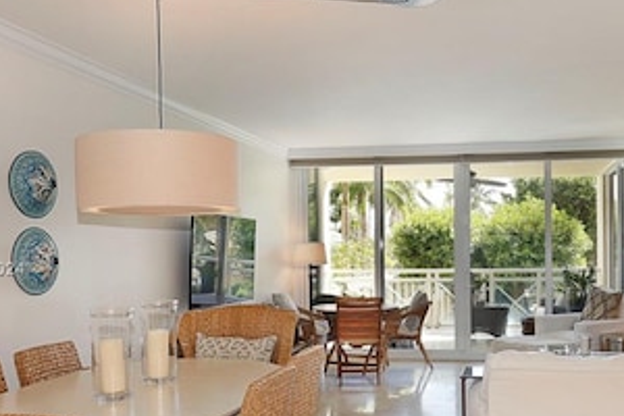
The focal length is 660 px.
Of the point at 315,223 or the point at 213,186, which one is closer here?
the point at 213,186

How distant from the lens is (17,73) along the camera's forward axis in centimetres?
417

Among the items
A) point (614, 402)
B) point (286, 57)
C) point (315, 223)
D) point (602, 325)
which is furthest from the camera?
point (315, 223)

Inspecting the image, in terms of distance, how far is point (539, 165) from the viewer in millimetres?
7594

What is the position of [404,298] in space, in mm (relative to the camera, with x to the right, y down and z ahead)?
(1236, 1198, 8504)

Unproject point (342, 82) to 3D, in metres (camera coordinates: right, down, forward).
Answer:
(0.25, -0.92, 4.99)

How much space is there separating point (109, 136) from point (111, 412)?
1.09m

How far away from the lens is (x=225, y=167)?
3016 mm

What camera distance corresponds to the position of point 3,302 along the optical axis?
391cm

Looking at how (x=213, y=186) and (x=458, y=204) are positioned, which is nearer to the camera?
(x=213, y=186)

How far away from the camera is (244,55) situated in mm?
4381

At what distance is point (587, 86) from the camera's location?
4870mm

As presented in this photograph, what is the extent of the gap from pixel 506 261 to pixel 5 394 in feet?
19.9

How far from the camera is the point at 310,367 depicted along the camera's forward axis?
3.03 metres

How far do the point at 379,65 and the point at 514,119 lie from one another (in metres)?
2.22

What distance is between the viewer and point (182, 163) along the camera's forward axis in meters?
2.82

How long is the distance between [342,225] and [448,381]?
2793 millimetres

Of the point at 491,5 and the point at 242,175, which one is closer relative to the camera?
the point at 491,5

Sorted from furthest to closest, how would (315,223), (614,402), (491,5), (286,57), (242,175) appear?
(315,223)
(242,175)
(286,57)
(491,5)
(614,402)

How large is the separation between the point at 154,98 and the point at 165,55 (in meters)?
1.11

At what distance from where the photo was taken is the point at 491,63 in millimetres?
4343

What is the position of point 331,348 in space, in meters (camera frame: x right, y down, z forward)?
(0.25, 1.65, 7.64)

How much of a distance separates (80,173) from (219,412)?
1.16m
